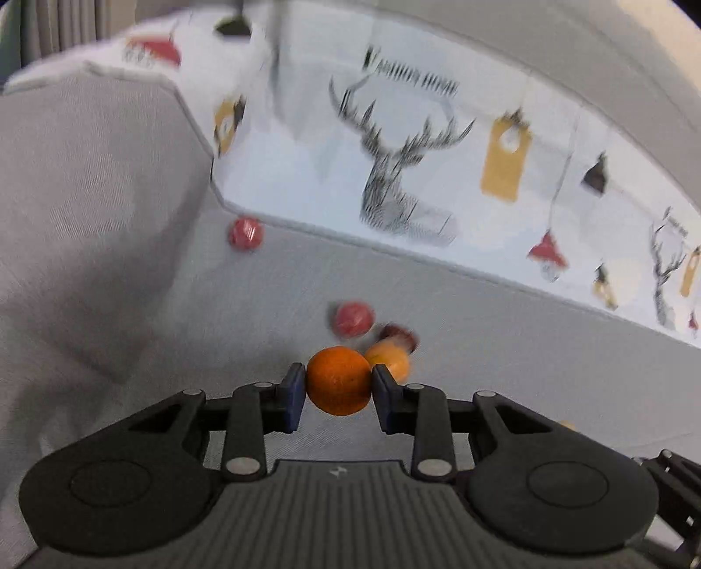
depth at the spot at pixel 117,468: 0.048m
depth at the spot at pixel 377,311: 0.300m
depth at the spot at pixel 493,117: 0.356m
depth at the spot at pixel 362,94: 0.354m
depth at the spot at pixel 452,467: 0.060m
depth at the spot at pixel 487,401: 0.088m
